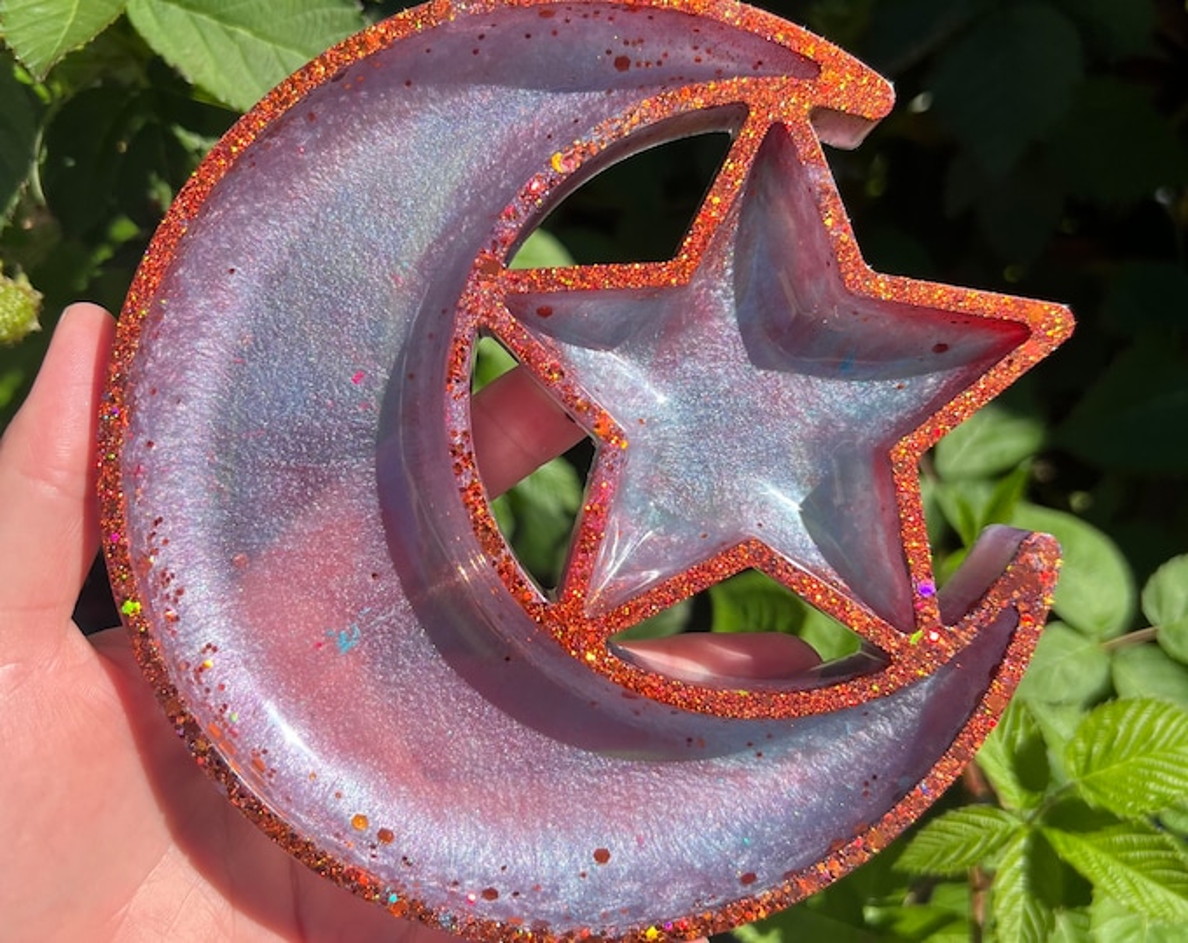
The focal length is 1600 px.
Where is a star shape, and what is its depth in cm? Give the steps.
Pixel: (767, 397)
Opposite edges: (579, 538), (972, 292)
Size in the image = √((972 - 579)² + (538 - 292)²) = 464 px
Physical size ≈ 7.7 cm
Depth = focal length × physical size / size in the image = 1600 × 7.7 / 464 = 26.6 cm
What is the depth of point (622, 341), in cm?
26.6
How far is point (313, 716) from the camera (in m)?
0.257
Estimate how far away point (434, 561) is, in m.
0.266
